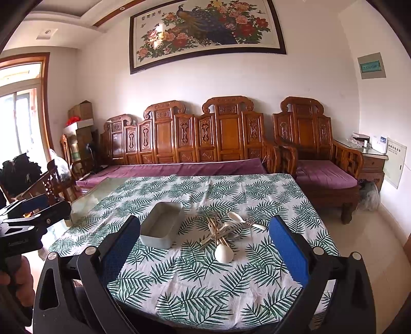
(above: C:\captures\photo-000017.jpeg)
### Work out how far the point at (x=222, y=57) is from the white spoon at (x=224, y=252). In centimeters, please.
170.4 cm

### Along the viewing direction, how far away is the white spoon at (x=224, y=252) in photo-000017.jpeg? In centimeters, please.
41.0 cm

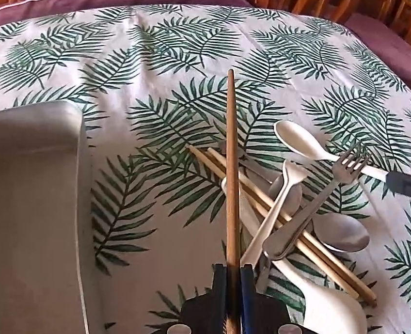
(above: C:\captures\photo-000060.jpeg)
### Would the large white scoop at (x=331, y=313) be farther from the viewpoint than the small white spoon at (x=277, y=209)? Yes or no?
no

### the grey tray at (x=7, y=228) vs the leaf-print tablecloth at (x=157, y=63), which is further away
the leaf-print tablecloth

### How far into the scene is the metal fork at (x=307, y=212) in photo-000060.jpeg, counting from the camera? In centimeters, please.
23.9 cm

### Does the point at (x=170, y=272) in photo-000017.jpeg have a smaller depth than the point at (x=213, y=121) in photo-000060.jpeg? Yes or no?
no

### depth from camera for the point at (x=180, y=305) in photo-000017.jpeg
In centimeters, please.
27.8 cm

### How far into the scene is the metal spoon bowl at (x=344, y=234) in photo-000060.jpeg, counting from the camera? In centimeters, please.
23.1 cm

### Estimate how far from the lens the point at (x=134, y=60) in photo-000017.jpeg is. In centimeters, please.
144.2 cm

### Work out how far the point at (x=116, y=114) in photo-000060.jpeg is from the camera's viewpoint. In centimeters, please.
29.8 cm

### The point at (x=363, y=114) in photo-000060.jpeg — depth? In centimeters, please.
36.9 cm

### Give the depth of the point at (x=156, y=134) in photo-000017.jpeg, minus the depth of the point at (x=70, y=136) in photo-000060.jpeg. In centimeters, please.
143.5 cm

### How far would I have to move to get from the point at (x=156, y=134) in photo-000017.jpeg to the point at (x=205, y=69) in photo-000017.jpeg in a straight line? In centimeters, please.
90.0 cm

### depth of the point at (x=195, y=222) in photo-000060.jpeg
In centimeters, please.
22.8 cm

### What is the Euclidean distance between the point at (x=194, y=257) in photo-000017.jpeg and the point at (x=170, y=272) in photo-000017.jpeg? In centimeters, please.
8.6 cm

